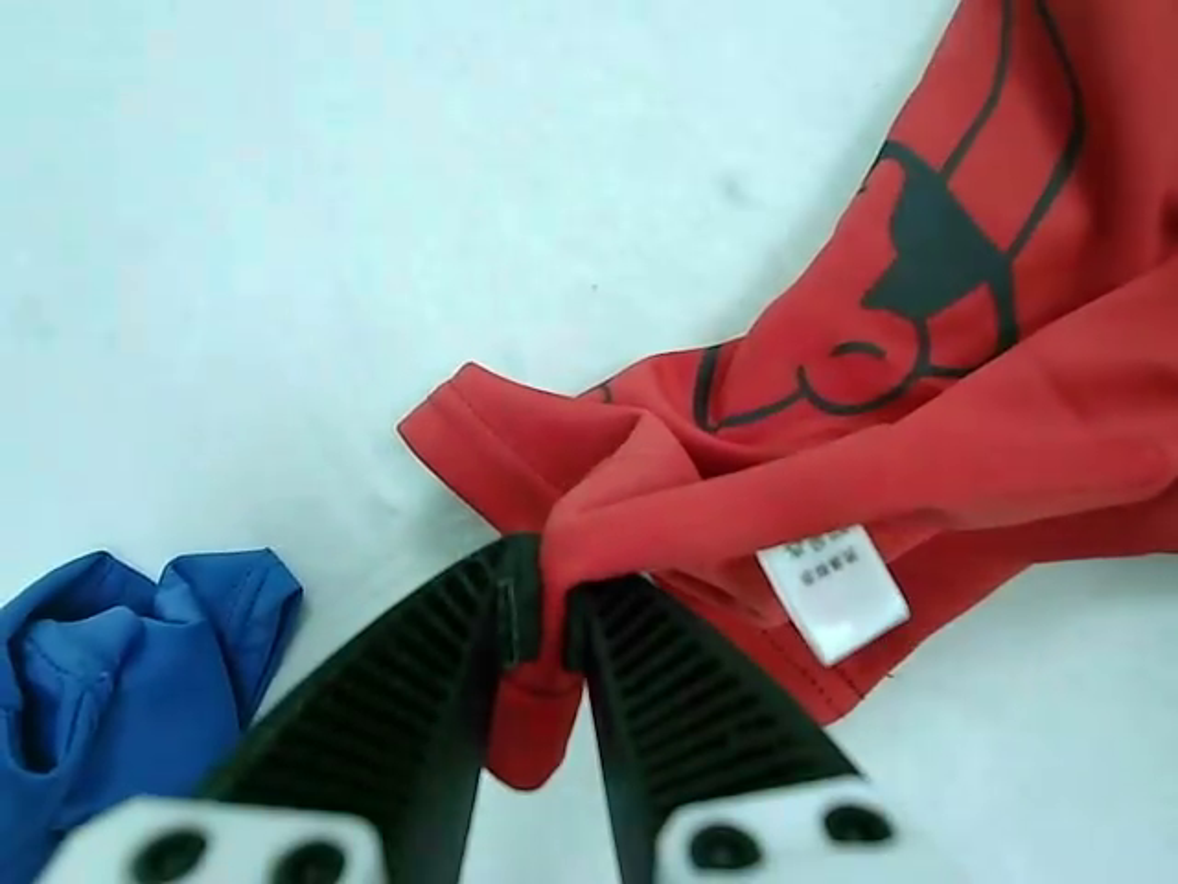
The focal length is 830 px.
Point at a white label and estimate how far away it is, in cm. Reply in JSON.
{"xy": [838, 593], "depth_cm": 14.4}
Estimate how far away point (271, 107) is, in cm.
26.9
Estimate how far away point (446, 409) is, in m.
0.202
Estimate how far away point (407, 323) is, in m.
0.244
